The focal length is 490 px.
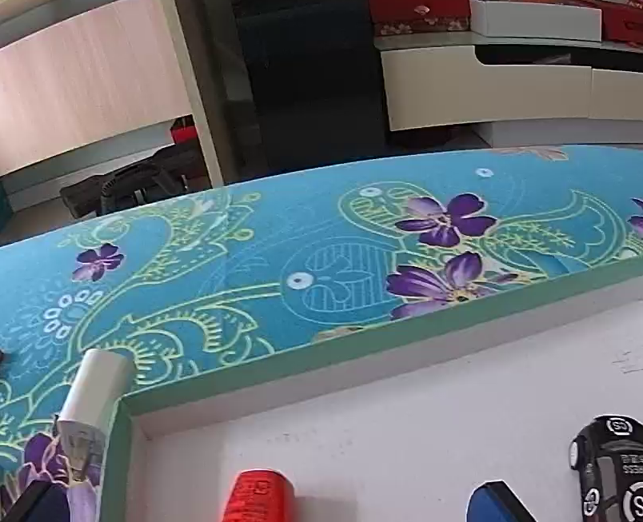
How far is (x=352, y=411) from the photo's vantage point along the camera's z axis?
21.2 centimetres

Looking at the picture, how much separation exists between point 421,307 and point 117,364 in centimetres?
16.1

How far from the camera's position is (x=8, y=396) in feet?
0.805

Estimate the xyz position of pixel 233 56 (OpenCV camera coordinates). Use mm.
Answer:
(-246, -631, 1387)

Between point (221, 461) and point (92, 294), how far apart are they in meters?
0.172

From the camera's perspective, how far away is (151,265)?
325 millimetres

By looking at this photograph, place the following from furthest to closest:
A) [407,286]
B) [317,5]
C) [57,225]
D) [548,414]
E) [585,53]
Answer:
[57,225] > [585,53] > [317,5] > [407,286] > [548,414]

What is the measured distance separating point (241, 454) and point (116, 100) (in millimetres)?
1357

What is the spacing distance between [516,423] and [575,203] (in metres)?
0.200

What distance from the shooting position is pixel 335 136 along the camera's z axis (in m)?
1.274

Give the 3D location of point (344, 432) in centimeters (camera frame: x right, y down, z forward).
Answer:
(1.1, 7.3, 20.3)

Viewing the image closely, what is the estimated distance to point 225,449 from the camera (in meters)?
0.203

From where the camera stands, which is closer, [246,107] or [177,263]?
[177,263]

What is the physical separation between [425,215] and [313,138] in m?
0.990

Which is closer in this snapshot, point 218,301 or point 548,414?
point 548,414

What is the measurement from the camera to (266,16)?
3.558 feet

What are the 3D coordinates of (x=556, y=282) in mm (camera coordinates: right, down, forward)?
(117, 7, 225)

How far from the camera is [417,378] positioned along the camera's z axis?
222 millimetres

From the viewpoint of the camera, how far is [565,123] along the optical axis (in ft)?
4.536

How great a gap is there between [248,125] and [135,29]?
45.7 cm

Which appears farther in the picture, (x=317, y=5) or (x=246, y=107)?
(x=246, y=107)

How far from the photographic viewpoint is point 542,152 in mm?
387

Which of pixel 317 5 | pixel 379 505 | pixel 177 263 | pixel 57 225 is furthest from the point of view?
pixel 57 225
